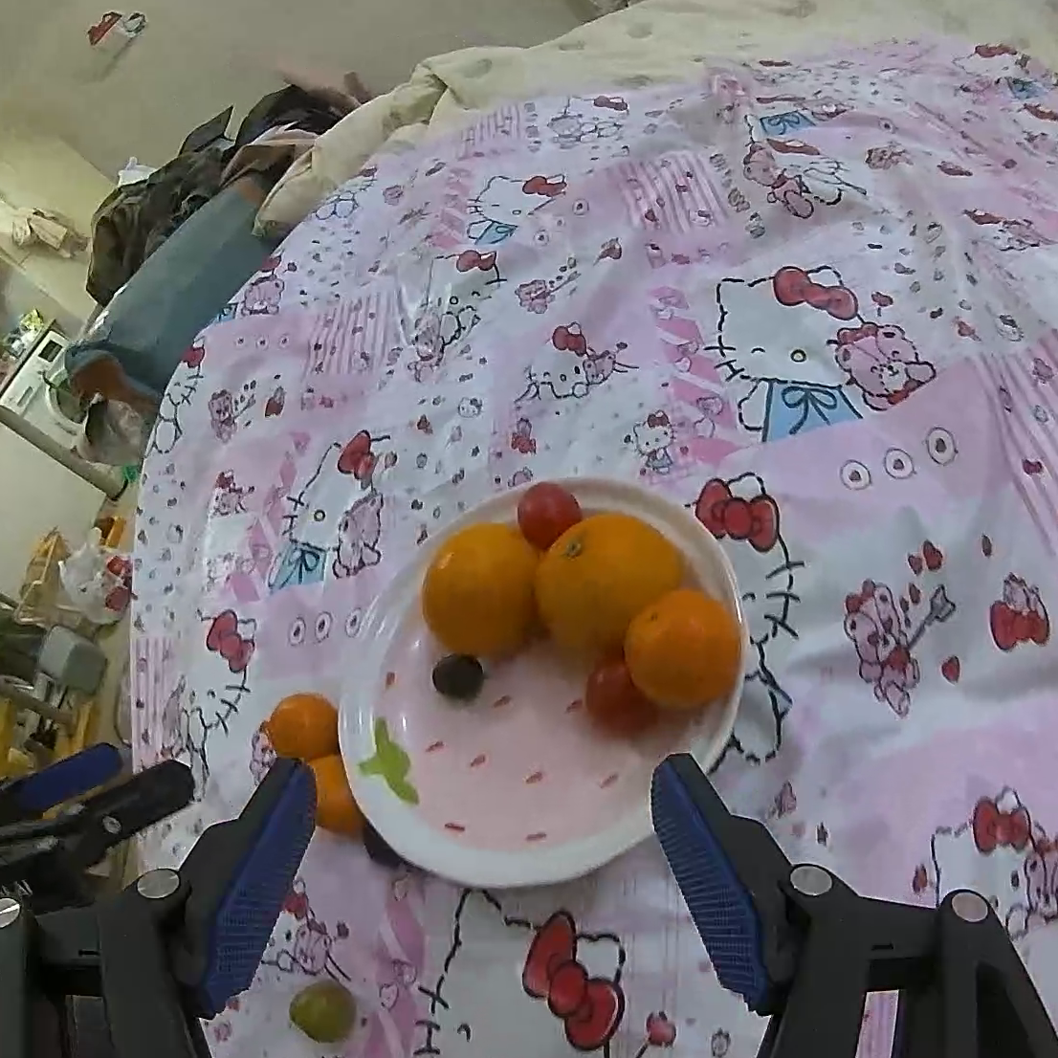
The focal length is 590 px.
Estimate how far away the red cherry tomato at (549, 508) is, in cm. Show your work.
True size ≈ 3.0 cm
Edge pixels: (522, 532), (570, 491)
Size in pixels = √((570 − 522)² + (532 − 491)²) = 63 px
Distance = focal length × true size ÷ size in pixels = 590 × 3.0 ÷ 63 = 28.1 cm
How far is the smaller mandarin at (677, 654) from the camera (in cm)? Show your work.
True size ≈ 4.3 cm
Edge pixels: (630, 678), (739, 625)
Size in pixels = √((739 − 630)² + (678 − 625)²) = 121 px
Distance = focal length × true size ÷ size in pixels = 590 × 4.3 ÷ 121 = 21.0 cm
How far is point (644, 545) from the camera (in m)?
0.228
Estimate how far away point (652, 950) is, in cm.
18.8
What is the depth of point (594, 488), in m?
0.280
